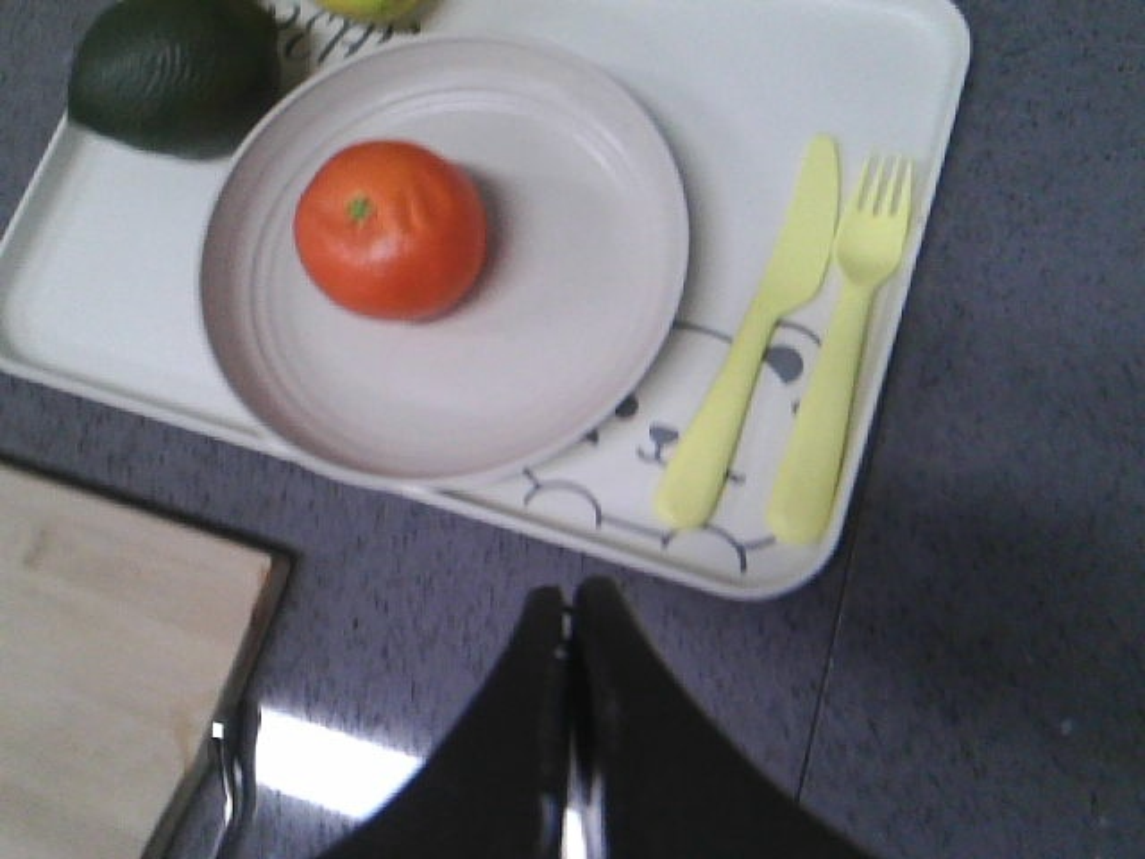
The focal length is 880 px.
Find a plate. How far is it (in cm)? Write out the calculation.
Location: (462, 398)
Opposite edges: (203, 255), (686, 268)
Apparent span = √((686 − 203)² + (268 − 255)²) = 483 px
Real span ≈ 19.7 cm
Depth = focal length × real span ÷ apparent span = 880 × 19.7 ÷ 483 = 35.9 cm
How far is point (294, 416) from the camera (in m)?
0.352
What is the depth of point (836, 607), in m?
0.320
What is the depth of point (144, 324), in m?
0.385
